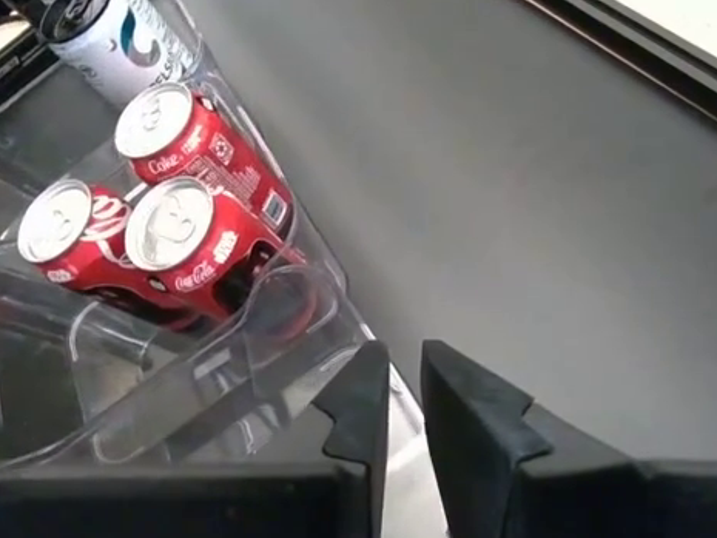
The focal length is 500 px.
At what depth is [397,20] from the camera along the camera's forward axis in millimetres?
445

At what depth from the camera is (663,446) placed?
258 mm

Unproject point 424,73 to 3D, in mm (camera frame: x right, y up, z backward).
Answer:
(54, 161, -411)

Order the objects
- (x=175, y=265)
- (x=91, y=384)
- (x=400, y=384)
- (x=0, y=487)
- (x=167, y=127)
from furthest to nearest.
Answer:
(x=91, y=384) → (x=400, y=384) → (x=167, y=127) → (x=175, y=265) → (x=0, y=487)

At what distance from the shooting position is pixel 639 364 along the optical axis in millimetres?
276

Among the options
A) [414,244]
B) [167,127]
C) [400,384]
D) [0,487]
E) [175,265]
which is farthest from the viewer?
[414,244]

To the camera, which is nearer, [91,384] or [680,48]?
[680,48]

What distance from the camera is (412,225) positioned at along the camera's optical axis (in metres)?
0.359

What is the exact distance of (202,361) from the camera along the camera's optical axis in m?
0.272

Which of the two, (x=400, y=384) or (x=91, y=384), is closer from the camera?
(x=400, y=384)

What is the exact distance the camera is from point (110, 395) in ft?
1.260

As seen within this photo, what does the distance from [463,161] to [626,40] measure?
0.137m

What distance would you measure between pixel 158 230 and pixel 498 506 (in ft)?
0.764

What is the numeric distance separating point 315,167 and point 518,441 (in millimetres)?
367

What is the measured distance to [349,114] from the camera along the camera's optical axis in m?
0.420

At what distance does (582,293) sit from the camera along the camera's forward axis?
301 mm

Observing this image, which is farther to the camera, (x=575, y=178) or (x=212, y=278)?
(x=575, y=178)

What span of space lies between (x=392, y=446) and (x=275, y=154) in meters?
0.258

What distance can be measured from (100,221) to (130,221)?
30mm

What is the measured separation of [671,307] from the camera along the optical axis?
282 millimetres

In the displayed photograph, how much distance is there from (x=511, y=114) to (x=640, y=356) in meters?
0.191

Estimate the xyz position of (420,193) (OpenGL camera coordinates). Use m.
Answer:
(0.045, 0.055, -0.367)

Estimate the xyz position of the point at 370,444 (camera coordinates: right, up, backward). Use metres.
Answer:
(0.002, -0.022, -0.063)
